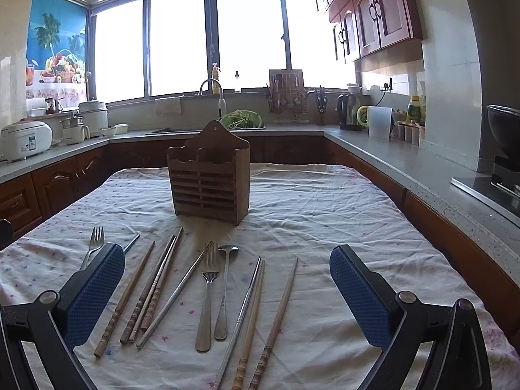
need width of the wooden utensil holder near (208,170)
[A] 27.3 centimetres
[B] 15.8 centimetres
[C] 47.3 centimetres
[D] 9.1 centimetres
[B] 15.8 centimetres
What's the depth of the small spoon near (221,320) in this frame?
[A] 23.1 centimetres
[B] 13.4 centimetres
[A] 23.1 centimetres
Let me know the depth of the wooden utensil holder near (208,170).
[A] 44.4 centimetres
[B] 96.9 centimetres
[A] 44.4 centimetres
